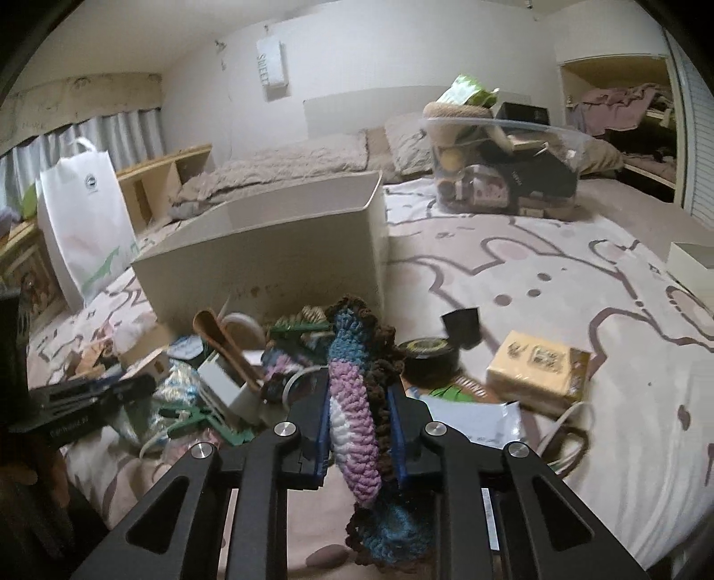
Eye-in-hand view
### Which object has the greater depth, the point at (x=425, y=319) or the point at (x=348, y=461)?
The point at (x=425, y=319).

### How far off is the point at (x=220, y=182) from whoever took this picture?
34.0 inches.

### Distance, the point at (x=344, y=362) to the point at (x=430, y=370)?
3.7 inches.

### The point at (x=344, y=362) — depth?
4.3 inches.

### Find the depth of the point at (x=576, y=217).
17.4 inches.

